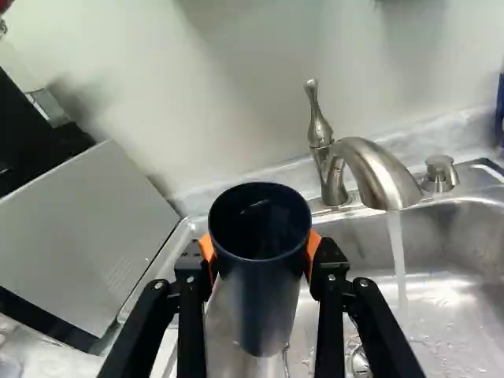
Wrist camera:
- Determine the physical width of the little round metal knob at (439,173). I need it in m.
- about 0.061 m
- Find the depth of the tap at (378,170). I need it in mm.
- about 186 mm
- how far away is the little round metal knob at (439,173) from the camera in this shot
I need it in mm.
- about 349 mm
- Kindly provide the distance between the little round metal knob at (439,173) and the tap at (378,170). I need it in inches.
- about 10.9 in
